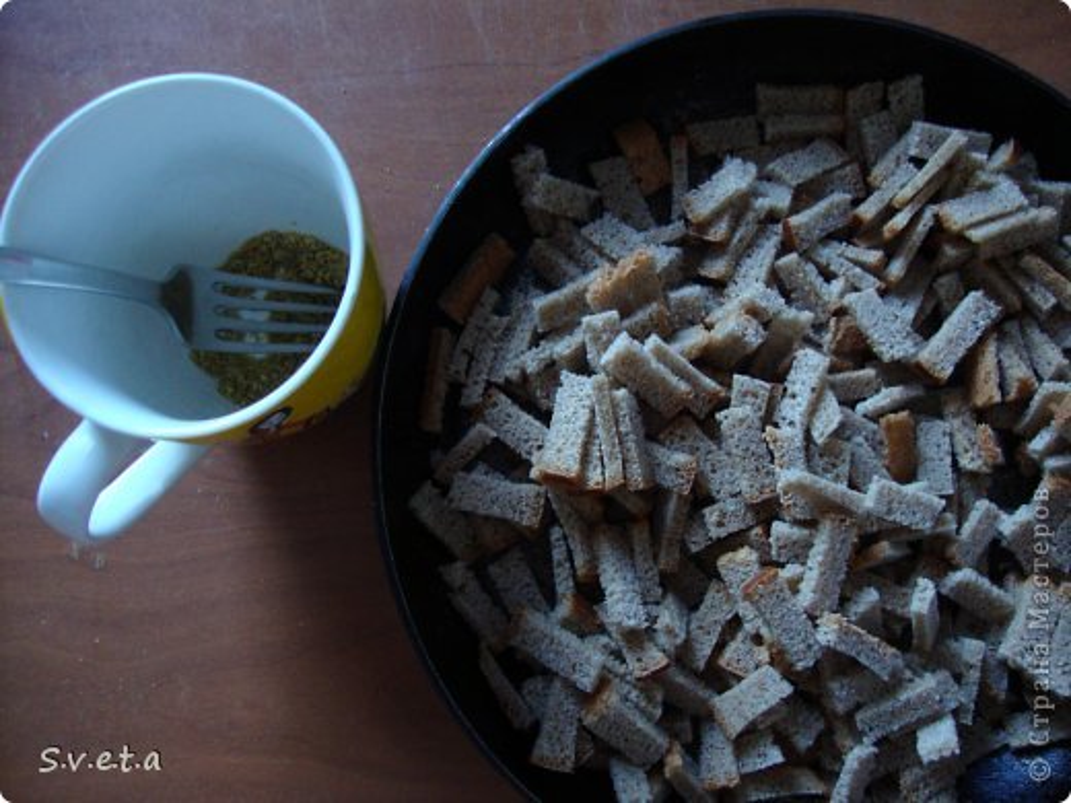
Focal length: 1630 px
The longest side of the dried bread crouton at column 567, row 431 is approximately 2.9 centimeters.
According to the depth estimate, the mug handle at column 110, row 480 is 45.0 centimeters from the camera.
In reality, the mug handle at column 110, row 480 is 2.9 centimeters wide.
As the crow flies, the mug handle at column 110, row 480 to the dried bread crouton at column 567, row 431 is 12.7 centimeters.
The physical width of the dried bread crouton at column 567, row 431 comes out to 1.1 centimeters.
